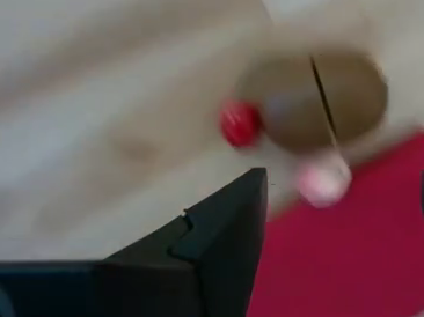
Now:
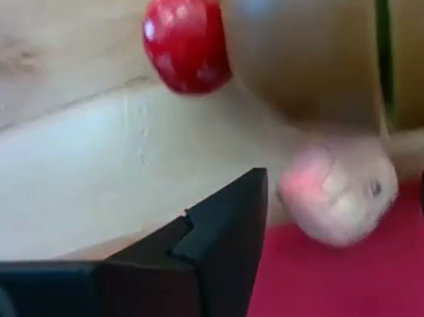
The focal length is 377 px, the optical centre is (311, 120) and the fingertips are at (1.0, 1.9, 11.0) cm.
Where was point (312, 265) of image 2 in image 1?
[318, 222]
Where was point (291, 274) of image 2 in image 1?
[308, 230]
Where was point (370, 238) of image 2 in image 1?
[345, 198]
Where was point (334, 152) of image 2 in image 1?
[319, 161]
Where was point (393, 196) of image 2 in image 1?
[349, 174]
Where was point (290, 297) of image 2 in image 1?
[310, 243]
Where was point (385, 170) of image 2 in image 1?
[341, 162]
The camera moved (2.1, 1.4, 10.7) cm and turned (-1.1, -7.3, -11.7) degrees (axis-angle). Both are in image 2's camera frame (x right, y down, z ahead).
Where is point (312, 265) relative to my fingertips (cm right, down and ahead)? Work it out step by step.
Match in image 1: (318, 222)
Lens distortion: small
With the camera's turn undone = (318, 222) rotated by (1.1, 7.3, 11.7) degrees = (346, 219)
Parallax in y = 219 - 265 = -46 px
Pixels from centre = 219 - 120 = 99 px
Depth = (focal length * move down - pixels from centre * move ahead) / parallax = (377 * 1.4 - 99 * 10.7) / (-46) = (527.8 - 1059.3) / (-46) = -531.5 / (-46) = 11.6 cm
Right of the camera = (x - centre x) * depth / focal length = (312 - 311) * 11.6 / 377 = 0.0 cm
Down from the camera = (y - centre y) * depth / focal length = (265 - 120) * 11.6 / 377 = 4.5 cm
Offset = (right, down, depth) - fingertips = (0.0, 4.5, 11.6) - (1.0, 1.9, 11.0) = (-1.0, 2.6, 0.6) cm
Would the fingertips close on that exact spot? no
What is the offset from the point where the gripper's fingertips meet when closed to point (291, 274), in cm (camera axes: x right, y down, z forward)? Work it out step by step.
Match in image 1: (308, 230)
Lens distortion: small
With the camera's turn undone = (308, 230) rotated by (1.1, 7.3, 11.7) degrees = (334, 225)
Parallax in y = 225 - 274 = -49 px
Pixels from centre = 225 - 120 = 105 px
Depth = (focal length * move down - pixels from centre * move ahead) / parallax = (377 * 1.4 - 105 * 10.7) / (-49) = (527.8 - 1123.5) / (-49) = -595.7 / (-49) = 12.2 cm
Right of the camera = (x - centre x) * depth / focal length = (291 - 311) * 12.2 / 377 = -0.6 cm
Down from the camera = (y - centre y) * depth / focal length = (274 - 120) * 12.2 / 377 = 5.0 cm
Offset = (right, down, depth) - fingertips = (-0.6, 5.0, 12.2) - (1.0, 1.9, 11.0) = (-1.6, 3.1, 1.2) cm
Would the fingertips close on that exact spot? no
